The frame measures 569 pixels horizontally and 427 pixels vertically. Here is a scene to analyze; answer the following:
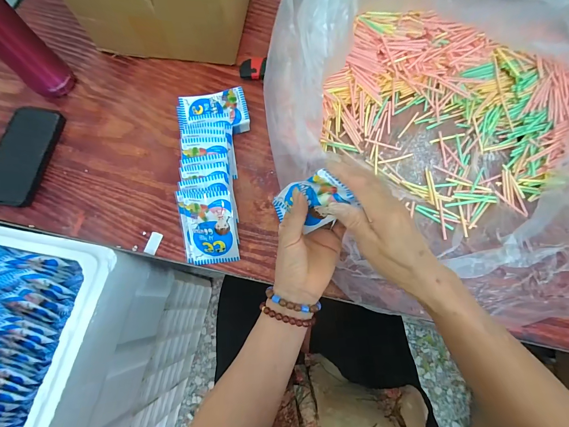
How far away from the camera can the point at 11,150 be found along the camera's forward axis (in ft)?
1.446

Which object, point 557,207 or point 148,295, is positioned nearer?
point 557,207

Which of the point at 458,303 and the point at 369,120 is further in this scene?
the point at 369,120

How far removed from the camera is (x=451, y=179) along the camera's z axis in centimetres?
43.3

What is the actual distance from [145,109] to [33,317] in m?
0.376

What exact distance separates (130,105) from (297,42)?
0.316 meters

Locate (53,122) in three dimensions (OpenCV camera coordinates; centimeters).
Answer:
(-38.1, -15.1, 45.4)

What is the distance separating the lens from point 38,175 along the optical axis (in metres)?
0.434

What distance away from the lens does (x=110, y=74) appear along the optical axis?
500mm

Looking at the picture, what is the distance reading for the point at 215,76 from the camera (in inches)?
19.55

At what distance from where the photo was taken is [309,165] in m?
0.409

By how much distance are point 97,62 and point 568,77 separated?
80.6 cm

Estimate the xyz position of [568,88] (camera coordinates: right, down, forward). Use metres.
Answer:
(0.455, -0.200, 0.439)

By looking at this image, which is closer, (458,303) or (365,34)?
(458,303)

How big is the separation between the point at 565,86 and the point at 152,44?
677 mm

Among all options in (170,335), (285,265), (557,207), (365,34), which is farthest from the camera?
(170,335)

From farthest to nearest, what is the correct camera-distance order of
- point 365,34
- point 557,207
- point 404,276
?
point 365,34
point 557,207
point 404,276

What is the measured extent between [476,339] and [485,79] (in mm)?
442

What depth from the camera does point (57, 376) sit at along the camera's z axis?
0.335 metres

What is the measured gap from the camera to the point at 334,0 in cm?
32.5

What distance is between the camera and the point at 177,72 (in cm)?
49.4

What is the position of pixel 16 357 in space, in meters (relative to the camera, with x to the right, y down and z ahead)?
(-0.403, 0.216, 0.413)

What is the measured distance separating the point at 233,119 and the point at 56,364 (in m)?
0.403
